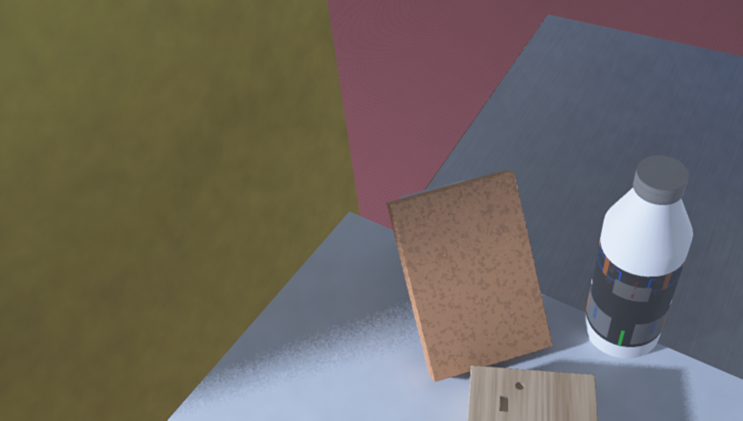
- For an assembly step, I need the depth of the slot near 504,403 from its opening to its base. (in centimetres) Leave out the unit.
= 0.4
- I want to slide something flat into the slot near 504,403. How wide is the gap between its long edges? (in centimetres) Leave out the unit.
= 0.6
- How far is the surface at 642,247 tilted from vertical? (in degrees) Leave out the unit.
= 24
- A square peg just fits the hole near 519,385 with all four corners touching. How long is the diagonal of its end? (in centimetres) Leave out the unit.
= 0.6
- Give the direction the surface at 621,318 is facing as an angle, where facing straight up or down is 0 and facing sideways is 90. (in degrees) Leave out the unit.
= 90
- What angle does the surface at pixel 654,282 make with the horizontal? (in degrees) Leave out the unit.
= 90
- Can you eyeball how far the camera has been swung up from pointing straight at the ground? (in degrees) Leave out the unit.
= 43
